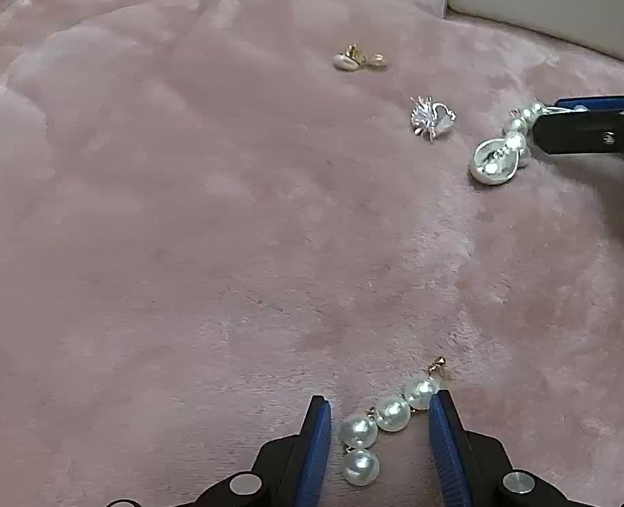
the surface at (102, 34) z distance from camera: 23.3 cm
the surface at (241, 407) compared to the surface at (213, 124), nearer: The surface at (241, 407)
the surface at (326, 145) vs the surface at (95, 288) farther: The surface at (326, 145)
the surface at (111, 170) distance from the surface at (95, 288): 5.7 cm
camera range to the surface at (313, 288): 13.6 cm
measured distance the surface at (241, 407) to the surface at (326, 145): 10.5 cm
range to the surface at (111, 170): 16.9 cm
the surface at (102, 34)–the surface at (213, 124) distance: 15.2 cm
